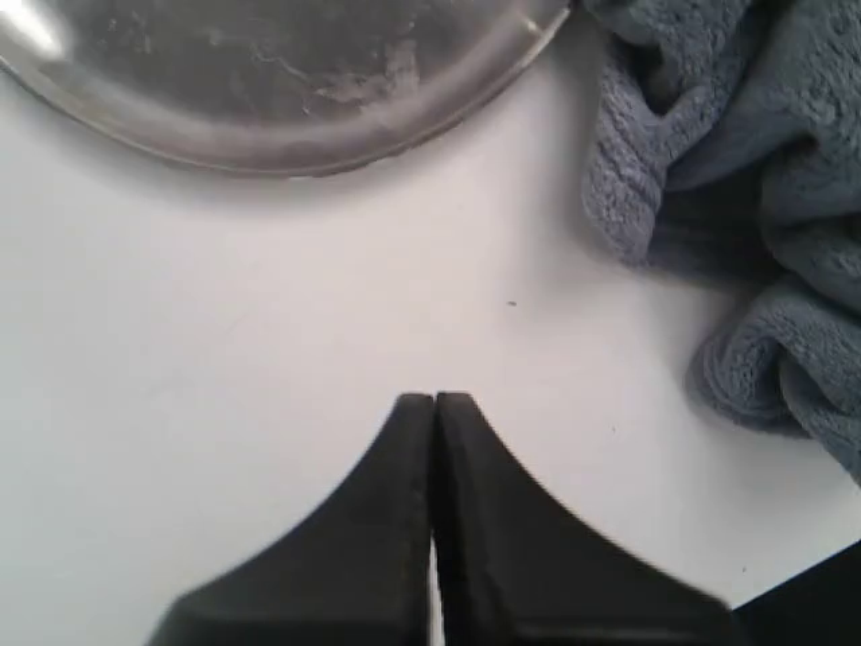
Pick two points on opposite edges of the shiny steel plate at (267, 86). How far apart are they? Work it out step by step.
Physical size ≈ 17.7 cm
Edge pixels: (28, 87), (503, 87)
Size in pixels = 503 - 28 = 475 px
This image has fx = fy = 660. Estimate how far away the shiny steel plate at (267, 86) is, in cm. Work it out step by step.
Depth = focal length × physical size / size in pixels = 660 × 17.7 / 475 = 24.6 cm
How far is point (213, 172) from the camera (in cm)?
26.1
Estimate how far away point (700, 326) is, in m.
0.278
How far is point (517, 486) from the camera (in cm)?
8.3
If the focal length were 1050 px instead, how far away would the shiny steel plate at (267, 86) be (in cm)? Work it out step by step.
Depth = focal length × physical size / size in pixels = 1050 × 17.7 / 475 = 39.1 cm
